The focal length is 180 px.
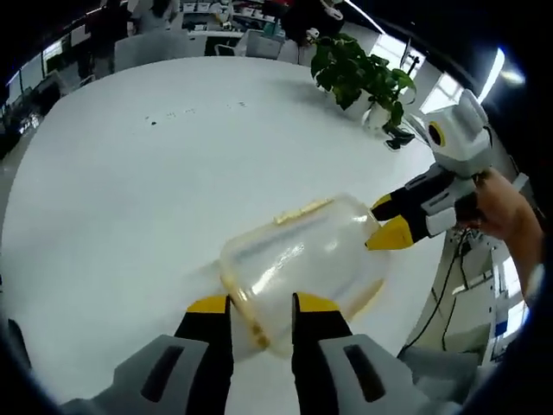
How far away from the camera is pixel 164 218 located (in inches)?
7.66

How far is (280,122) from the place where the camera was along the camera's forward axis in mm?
367

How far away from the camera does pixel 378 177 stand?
0.372 metres

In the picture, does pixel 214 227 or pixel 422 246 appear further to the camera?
pixel 422 246

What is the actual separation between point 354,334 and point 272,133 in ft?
1.188

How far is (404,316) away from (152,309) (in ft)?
1.182

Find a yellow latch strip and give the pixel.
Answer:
(302, 209)

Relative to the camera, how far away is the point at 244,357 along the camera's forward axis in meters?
0.141

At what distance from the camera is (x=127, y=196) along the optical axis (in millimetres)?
191

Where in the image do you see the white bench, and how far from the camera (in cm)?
[130, 191], 19.5 cm

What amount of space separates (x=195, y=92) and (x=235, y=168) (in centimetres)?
28.8

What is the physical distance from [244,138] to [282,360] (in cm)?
33.2

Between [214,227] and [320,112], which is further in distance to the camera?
[320,112]

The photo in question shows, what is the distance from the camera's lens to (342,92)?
18.31 inches

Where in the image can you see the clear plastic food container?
(302,264)

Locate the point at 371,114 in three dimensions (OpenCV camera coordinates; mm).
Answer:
(328, -318, 488)

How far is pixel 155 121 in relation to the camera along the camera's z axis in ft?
0.907

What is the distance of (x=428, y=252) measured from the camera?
0.302 meters

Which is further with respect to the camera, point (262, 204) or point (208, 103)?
point (208, 103)

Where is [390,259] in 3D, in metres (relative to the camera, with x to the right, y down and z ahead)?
(0.200, 0.085, 0.258)

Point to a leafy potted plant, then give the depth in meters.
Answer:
[359, 73], 0.384 meters
